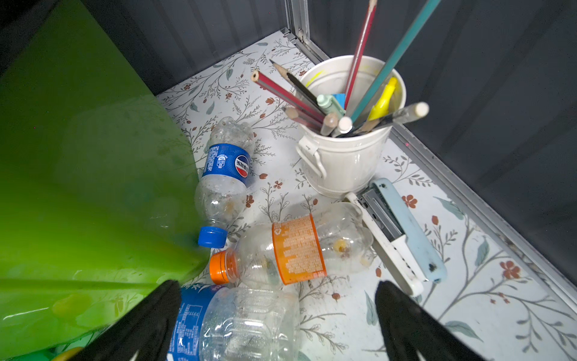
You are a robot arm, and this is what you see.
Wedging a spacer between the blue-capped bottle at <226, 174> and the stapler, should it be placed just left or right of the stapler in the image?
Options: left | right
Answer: left
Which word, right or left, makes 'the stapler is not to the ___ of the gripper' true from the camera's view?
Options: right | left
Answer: left
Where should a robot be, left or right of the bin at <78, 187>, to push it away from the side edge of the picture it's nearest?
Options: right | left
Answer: left
